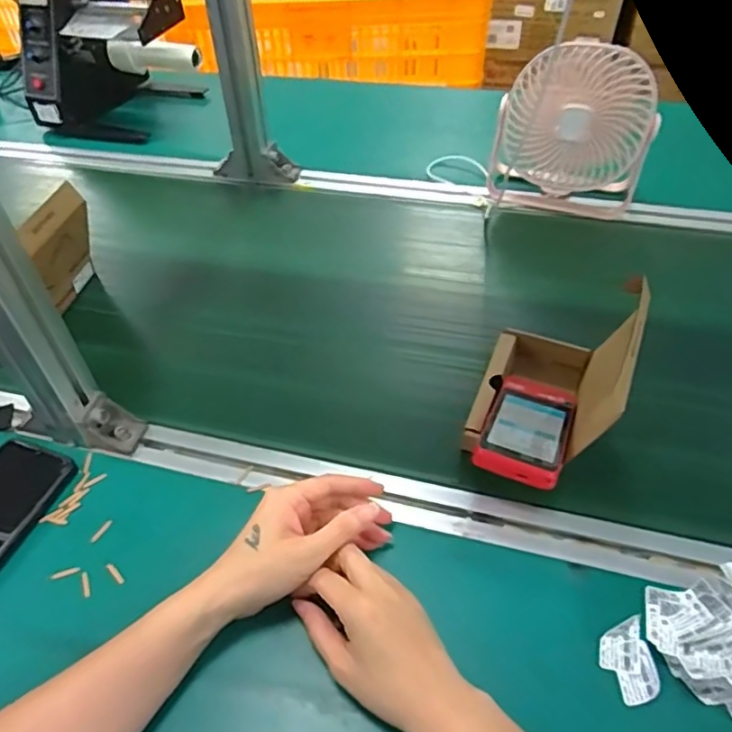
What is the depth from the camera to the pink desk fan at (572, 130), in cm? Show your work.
Opposite edges: (573, 40), (573, 215)
True size across the view: about 20.2 cm
Size in the image = 215 - 40 = 175 px
Focal length: about 610 px
Distance from the camera = focal length * true size / size in the image = 610 * 20.2 / 175 = 70.4 cm
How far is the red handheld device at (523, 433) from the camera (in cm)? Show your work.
Opposite edges: (538, 382), (511, 480)
True size across the view: about 8.3 cm
Size in the image = sqrt((538 - 511)^2 + (480 - 382)^2) = 102 px
Distance from the camera = focal length * true size / size in the image = 610 * 8.3 / 102 = 49.6 cm
